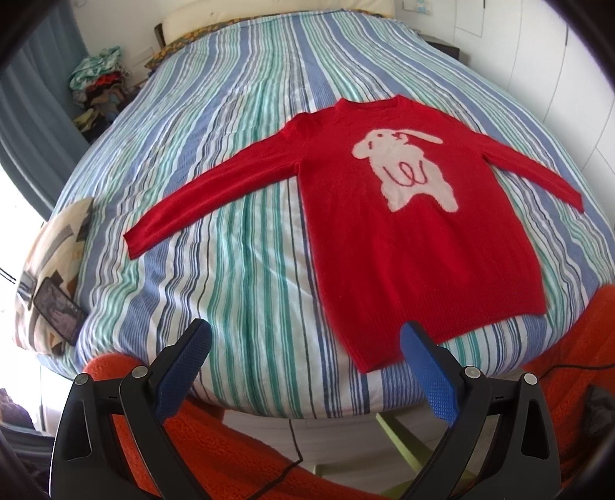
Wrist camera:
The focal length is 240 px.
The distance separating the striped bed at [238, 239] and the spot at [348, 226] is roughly 5.7 in.
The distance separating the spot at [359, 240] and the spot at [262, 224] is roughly 5.1 in.
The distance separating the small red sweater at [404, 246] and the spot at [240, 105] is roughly 21.6 in.
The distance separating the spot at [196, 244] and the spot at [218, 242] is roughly 1.4 in.
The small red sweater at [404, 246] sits 10.7 in from the camera.
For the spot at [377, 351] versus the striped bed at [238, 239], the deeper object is the striped bed at [238, 239].
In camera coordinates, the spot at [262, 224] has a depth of 12.4 in.
